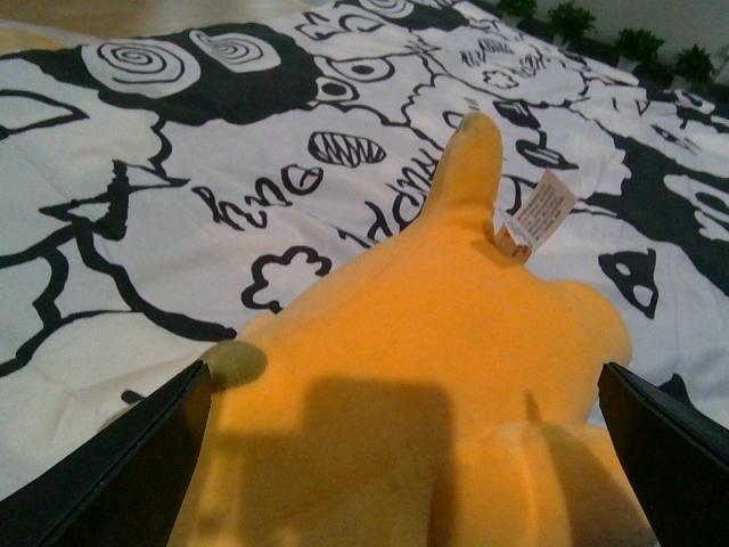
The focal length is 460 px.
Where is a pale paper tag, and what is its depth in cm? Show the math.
Position in the image: (522, 234)
Edge pixels: (506, 254), (564, 183)
Apparent span = sqrt((564 - 506)^2 + (254 - 183)^2) = 92 px
Real span: about 4.0 cm
Distance = focal length * real span / apparent span = 460 * 4.0 / 92 = 20.0 cm
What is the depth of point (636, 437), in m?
0.09
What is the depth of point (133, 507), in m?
0.07
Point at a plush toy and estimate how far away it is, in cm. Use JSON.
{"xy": [411, 407], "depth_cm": 13.4}
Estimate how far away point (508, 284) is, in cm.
17.5
